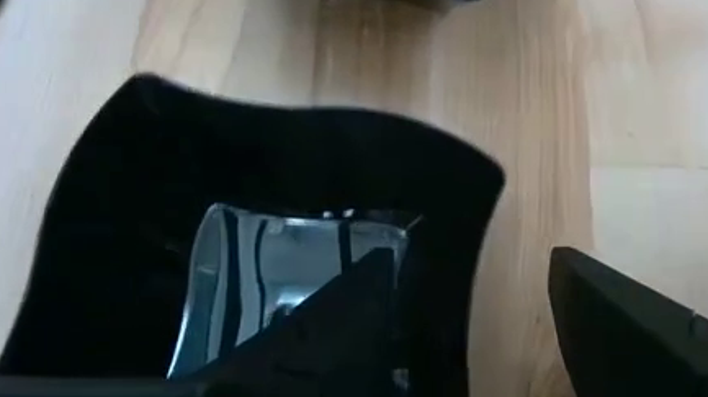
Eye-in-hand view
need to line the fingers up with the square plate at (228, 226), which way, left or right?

left

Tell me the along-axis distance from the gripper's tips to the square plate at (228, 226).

1.0 inches

